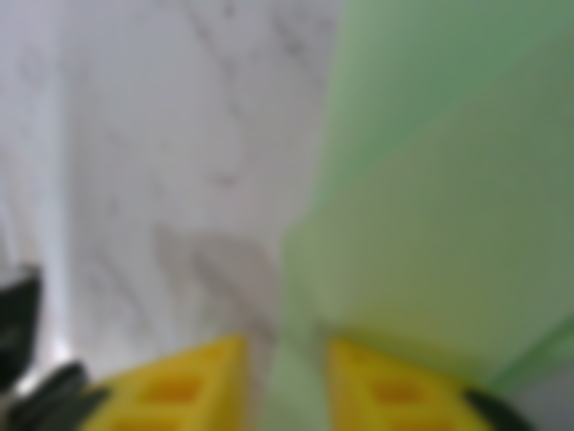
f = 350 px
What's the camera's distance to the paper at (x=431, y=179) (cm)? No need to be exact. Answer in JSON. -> {"result_cm": 7}
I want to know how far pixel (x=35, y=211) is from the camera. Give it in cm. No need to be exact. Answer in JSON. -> {"result_cm": 34}
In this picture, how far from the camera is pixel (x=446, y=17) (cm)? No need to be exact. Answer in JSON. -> {"result_cm": 6}
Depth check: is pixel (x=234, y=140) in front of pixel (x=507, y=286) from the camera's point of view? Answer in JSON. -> {"result": false}
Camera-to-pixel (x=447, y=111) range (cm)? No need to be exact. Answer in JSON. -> {"result_cm": 6}
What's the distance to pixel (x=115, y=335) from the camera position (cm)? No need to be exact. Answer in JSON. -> {"result_cm": 23}
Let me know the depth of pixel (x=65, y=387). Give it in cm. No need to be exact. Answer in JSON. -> {"result_cm": 16}
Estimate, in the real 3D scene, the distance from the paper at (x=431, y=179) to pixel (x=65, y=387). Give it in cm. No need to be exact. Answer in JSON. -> {"result_cm": 18}
